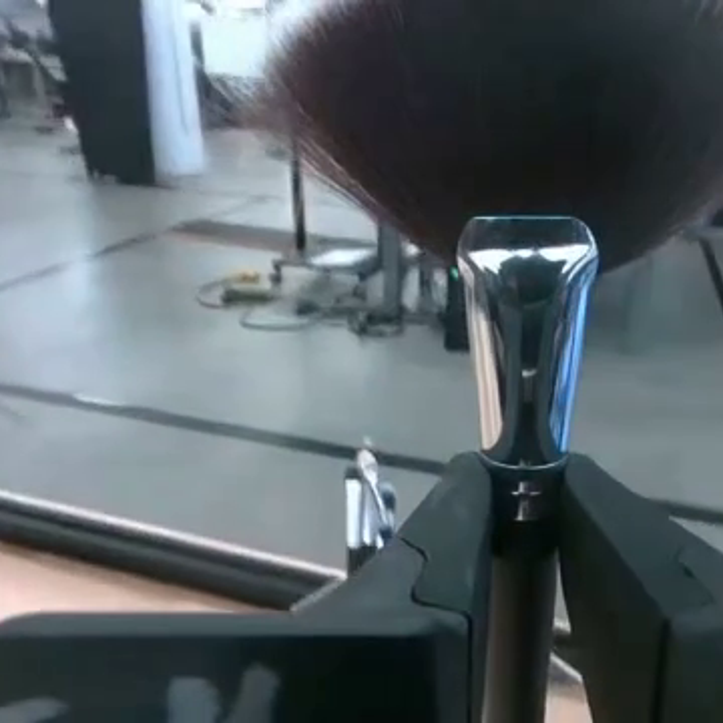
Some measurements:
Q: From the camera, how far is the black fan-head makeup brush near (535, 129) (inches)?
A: Estimated at 3.6 in.
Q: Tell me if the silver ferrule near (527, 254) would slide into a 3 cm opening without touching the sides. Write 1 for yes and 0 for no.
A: 1
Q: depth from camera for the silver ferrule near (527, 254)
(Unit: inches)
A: That's 3.4 in.
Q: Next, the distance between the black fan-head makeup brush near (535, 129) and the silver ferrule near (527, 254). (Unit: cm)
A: 1.9 cm or so.
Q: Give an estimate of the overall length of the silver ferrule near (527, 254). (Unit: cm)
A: Best guess, 3.5 cm.
